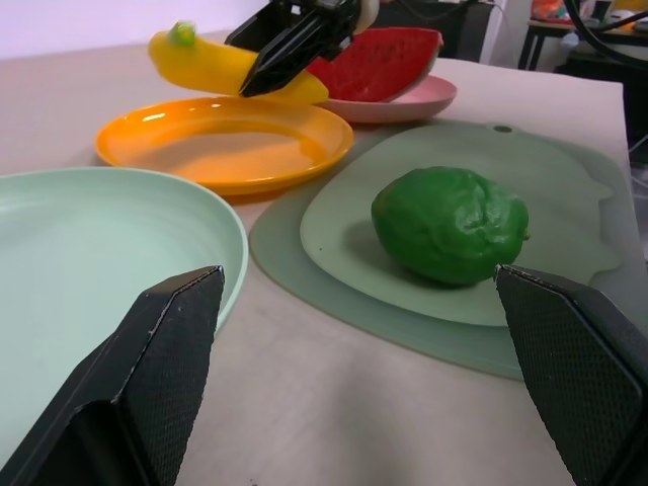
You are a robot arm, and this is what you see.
Question: Seen from the camera, which is farther off, the point at (620, 210) or the red watermelon wedge? If something is missing from the image, reply unknown.
Answer: red watermelon wedge

Question: What is the depth value of the pink plate? I need it in cm. If something is missing from the image, reply unknown.
Answer: 36.6

